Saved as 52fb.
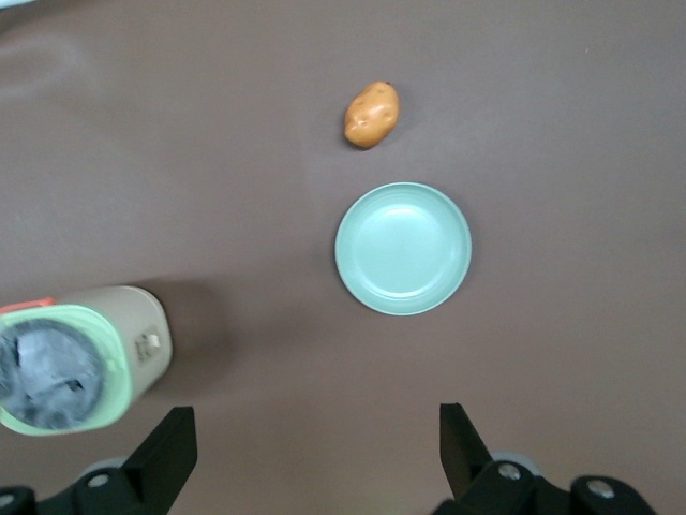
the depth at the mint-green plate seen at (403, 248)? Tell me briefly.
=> The depth is 625 mm.
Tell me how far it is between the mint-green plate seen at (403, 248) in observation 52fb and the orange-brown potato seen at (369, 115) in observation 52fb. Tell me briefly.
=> Estimated: 198 mm.
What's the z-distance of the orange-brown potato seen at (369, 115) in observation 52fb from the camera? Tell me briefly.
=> Depth: 557 mm.
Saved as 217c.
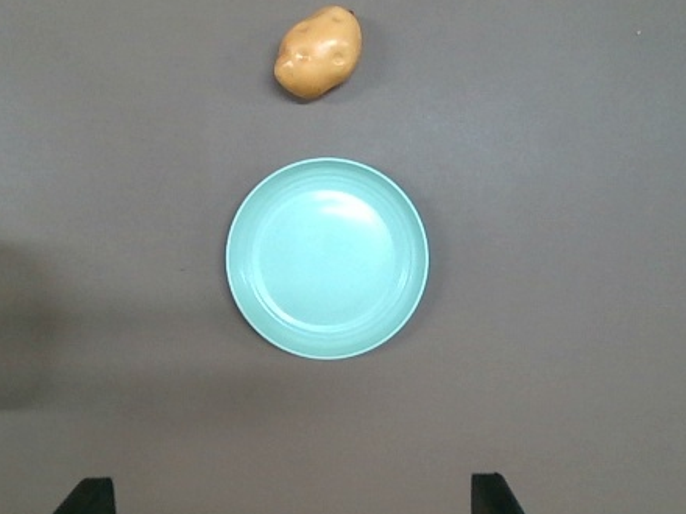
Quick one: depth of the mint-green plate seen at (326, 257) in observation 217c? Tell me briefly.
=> Close to 604 mm.
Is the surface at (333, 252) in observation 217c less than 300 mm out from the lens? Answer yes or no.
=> No
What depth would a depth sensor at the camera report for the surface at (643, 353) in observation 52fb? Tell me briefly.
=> Depth: 651 mm.
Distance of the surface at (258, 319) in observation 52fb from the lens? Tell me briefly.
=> Around 656 mm.
